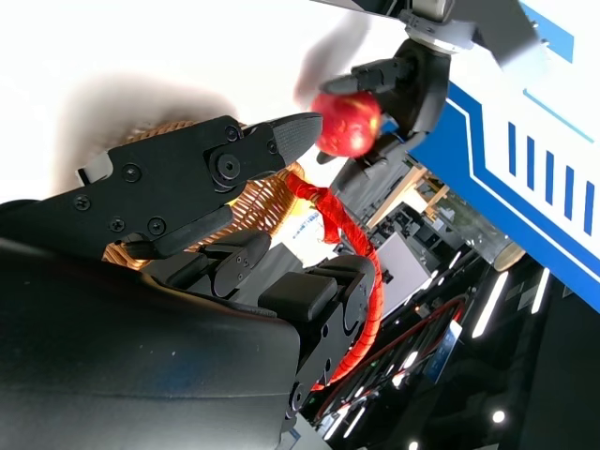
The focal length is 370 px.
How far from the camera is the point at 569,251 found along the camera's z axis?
1075 millimetres

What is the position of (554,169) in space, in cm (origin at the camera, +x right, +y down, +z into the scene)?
(70.6, -16.4, 102.5)

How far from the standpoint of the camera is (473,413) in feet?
10.247

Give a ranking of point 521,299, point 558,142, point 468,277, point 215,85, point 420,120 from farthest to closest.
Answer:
point 468,277 → point 521,299 → point 558,142 → point 420,120 → point 215,85

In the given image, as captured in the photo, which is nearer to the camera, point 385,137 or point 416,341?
point 385,137

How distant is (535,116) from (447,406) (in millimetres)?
3226

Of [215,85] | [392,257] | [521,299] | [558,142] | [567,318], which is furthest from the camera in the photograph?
[521,299]

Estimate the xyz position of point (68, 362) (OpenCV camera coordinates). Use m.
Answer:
(-0.036, 0.021, 0.056)

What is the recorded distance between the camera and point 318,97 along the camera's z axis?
0.381 metres

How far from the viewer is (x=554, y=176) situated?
1033 mm

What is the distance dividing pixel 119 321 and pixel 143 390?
0.51 inches

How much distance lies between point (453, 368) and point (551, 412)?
1241 millimetres

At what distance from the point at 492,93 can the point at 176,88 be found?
105.6 centimetres

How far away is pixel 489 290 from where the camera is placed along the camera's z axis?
4.491 metres

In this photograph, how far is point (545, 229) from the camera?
1.099m

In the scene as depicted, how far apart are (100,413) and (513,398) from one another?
3.620 meters

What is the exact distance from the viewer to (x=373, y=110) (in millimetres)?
373

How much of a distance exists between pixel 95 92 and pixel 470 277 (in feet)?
18.453

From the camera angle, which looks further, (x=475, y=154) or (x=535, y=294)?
(x=535, y=294)

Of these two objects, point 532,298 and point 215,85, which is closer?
point 215,85

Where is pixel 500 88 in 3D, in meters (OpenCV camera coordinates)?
(0.560, -0.395, 1.039)

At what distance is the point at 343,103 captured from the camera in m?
0.365

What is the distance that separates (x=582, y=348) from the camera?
111.34 inches
